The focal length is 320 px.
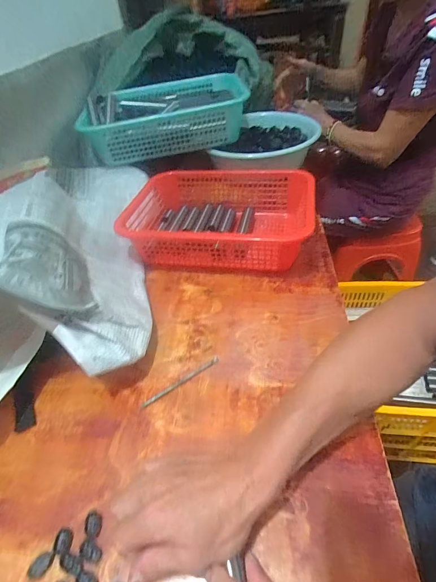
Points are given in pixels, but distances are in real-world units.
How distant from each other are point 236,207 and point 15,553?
2.069 ft

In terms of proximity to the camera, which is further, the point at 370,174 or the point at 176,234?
the point at 370,174

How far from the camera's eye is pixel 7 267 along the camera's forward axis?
351mm

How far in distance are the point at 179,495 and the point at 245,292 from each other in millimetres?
325

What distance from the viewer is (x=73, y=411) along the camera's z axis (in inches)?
15.55

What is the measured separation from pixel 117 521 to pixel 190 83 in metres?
0.845

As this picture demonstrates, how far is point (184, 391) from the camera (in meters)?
0.402

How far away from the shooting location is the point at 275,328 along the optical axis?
1.536 feet

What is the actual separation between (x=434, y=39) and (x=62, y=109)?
2.450 feet

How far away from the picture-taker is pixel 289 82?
0.808m

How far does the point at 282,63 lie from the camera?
1413 mm

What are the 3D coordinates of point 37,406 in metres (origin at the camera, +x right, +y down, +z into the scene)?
(-0.230, 0.147, 0.404)

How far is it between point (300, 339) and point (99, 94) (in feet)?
2.385

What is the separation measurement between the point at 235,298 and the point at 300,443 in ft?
0.908

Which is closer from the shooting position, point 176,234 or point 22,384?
point 22,384

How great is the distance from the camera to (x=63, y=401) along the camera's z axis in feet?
1.332

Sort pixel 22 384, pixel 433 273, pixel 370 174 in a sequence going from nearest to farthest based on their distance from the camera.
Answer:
1. pixel 22 384
2. pixel 370 174
3. pixel 433 273

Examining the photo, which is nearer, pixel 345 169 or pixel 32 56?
pixel 345 169

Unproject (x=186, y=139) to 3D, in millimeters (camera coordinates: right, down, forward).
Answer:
(-70, -332, 692)

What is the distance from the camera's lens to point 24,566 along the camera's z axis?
286mm

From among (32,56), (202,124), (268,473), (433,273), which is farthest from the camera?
(433,273)

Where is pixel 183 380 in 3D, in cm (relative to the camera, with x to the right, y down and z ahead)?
(-4.5, 11.7, 41.5)

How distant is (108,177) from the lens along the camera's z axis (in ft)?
2.286
